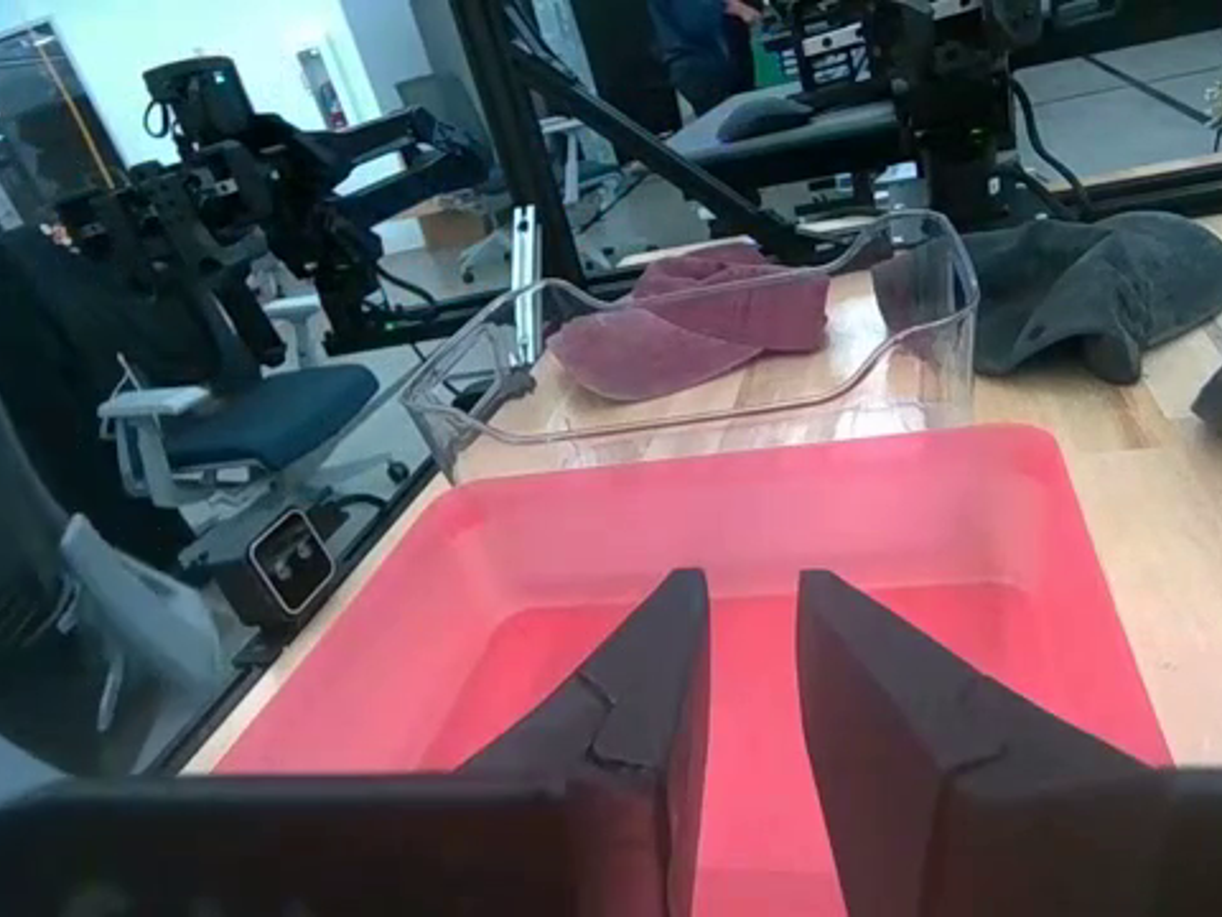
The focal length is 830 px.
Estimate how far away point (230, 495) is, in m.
2.134
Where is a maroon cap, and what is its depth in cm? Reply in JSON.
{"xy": [640, 352], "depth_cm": 58.4}
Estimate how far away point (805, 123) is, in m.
1.038
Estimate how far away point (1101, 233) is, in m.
0.512
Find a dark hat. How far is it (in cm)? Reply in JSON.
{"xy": [1103, 289], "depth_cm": 45.6}
